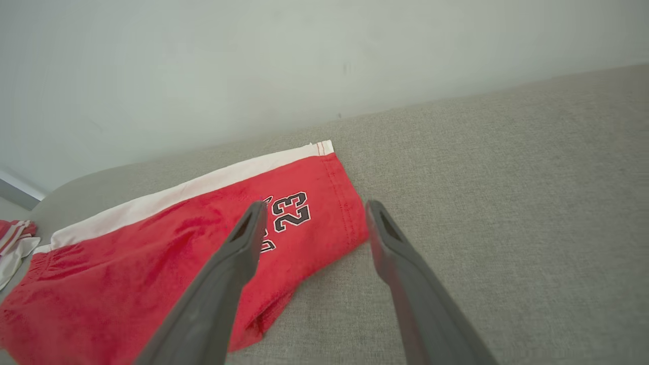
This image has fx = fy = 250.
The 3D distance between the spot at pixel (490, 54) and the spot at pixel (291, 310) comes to forty-two centimetres.
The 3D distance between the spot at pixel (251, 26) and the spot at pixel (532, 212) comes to thirty-nine centimetres.
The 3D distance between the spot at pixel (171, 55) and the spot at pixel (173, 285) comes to thirty-seven centimetres.
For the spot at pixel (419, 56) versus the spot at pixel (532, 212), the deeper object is the spot at pixel (419, 56).
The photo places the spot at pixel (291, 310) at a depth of seventeen centimetres.
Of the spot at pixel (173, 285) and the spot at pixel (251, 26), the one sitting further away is the spot at pixel (251, 26).
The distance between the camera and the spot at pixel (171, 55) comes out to thirty-nine centimetres.
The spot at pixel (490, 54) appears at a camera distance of thirty-five centimetres.
